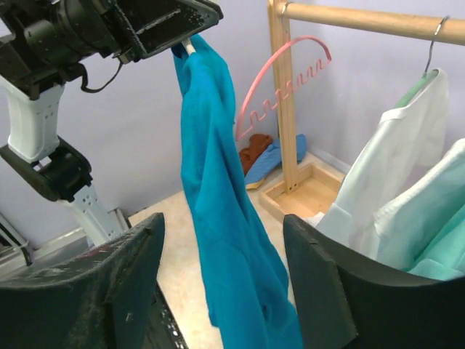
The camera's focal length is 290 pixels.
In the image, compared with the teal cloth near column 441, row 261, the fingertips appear higher.
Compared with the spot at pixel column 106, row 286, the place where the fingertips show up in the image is higher.
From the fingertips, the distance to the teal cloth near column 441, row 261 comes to 28.9 centimeters.
